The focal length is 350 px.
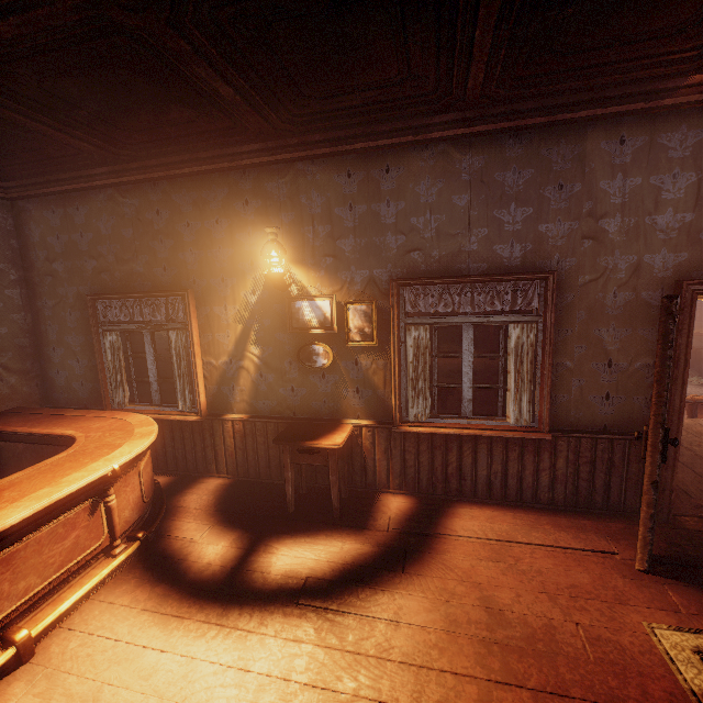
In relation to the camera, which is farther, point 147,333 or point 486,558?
point 147,333

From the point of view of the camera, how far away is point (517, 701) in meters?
1.99

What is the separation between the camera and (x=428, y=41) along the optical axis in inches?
91.7

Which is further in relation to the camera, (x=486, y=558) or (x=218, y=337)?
(x=218, y=337)

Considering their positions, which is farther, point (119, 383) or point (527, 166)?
point (119, 383)

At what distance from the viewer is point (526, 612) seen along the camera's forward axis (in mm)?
2533

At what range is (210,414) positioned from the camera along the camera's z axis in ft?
14.9

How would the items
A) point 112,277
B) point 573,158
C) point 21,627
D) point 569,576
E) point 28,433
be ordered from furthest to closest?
point 112,277 > point 28,433 > point 573,158 > point 569,576 > point 21,627

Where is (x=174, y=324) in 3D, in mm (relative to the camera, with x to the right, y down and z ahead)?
(-2228, -338, 4414)

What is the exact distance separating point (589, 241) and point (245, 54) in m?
3.22

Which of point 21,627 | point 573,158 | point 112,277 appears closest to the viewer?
point 21,627

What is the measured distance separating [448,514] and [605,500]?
1.59 m

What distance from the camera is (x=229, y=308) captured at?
14.0ft

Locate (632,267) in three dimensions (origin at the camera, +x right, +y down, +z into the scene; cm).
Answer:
(258, -77, 323)

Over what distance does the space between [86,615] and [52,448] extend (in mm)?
1958

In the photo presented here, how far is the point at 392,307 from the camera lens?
3.71 metres

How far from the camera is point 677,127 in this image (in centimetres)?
299

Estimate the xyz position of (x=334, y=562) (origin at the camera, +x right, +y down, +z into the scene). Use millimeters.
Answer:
(-149, 1855, 3084)

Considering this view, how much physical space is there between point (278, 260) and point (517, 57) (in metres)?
2.64

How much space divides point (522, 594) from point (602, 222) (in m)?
3.25

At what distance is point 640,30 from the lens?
7.57 feet

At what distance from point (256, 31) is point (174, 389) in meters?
9.15

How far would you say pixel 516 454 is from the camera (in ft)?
12.2
